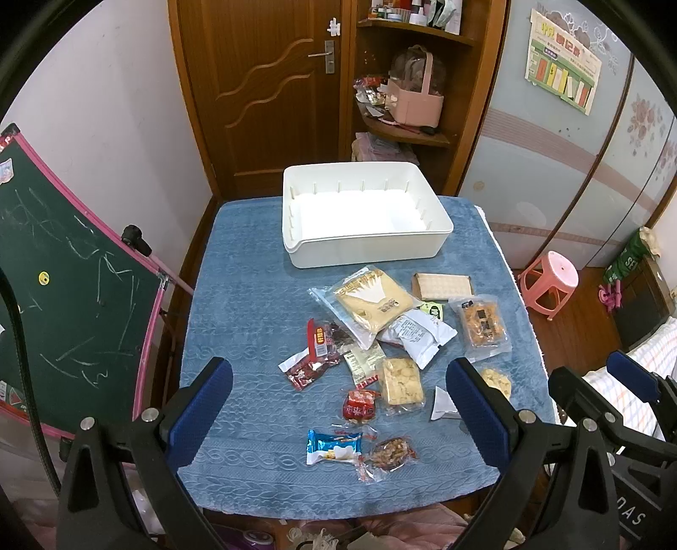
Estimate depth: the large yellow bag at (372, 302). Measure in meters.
0.432 meters
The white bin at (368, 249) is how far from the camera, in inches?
18.9 inches
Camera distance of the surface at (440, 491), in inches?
11.9 inches
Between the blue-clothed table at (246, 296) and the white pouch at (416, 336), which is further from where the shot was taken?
The blue-clothed table
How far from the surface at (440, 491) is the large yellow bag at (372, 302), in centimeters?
35.1 centimeters
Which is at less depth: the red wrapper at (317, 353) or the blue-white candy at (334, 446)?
The blue-white candy
